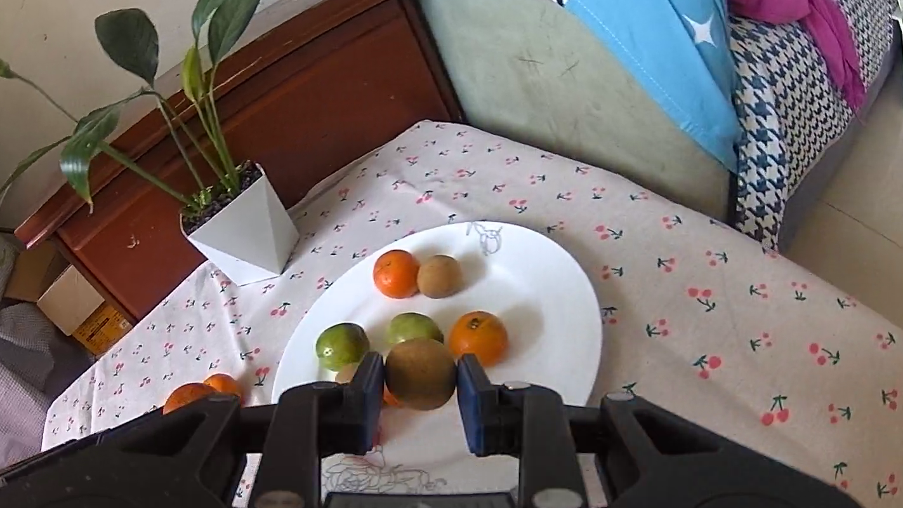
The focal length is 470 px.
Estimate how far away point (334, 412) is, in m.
0.095
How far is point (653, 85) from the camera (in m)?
0.276
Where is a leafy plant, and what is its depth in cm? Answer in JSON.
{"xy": [125, 33], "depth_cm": 34.8}
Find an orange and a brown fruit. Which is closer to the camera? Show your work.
Orange: pixel (478, 331), depth ≈ 23.9 cm
Brown fruit: pixel (418, 366), depth ≈ 13.5 cm
Comparison: 13.5 < 23.9
Closer to the camera: brown fruit
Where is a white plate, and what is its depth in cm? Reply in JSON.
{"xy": [520, 277], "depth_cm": 28.1}
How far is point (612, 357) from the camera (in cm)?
22.6
